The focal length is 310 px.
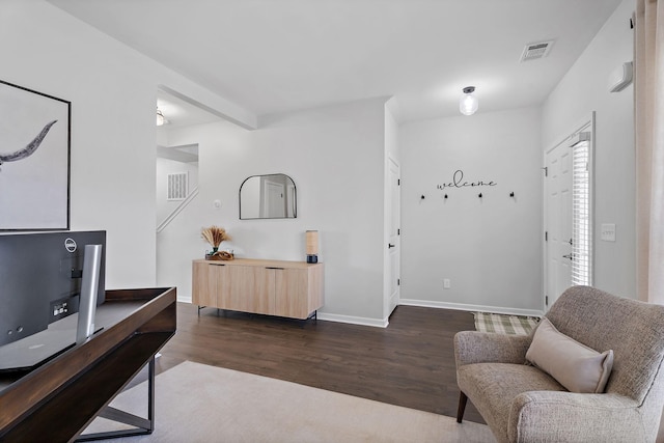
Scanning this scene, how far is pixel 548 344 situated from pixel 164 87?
362 centimetres

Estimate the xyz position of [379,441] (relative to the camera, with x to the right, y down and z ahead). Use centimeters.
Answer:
(26, 123, 176)

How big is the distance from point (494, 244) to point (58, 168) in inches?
181

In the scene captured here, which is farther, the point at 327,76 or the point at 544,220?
the point at 544,220

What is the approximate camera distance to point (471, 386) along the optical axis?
5.24 feet

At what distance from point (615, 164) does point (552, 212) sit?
158 cm

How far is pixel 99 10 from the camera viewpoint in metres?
2.23

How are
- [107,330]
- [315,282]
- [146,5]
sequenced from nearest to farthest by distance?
[107,330]
[146,5]
[315,282]

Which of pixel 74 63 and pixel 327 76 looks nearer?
pixel 74 63

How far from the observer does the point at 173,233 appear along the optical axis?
4977 millimetres

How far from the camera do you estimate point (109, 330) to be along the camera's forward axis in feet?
4.10

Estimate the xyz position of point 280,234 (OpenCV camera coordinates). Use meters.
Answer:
(-0.70, 0.18, 4.28)

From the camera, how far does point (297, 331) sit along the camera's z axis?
355 centimetres

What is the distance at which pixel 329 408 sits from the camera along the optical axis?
2.06 metres

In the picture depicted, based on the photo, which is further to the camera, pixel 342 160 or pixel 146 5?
pixel 342 160

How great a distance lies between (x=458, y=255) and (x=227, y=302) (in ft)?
10.4

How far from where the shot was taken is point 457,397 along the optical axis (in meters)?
2.19

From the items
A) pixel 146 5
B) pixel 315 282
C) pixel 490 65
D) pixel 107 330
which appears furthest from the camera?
pixel 315 282

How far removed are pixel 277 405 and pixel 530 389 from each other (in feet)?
4.94

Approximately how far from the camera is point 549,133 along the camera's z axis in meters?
3.64

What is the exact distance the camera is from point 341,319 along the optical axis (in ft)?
12.9

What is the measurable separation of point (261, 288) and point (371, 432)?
7.52ft

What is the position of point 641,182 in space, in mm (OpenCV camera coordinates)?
(1649, -210, 1669)
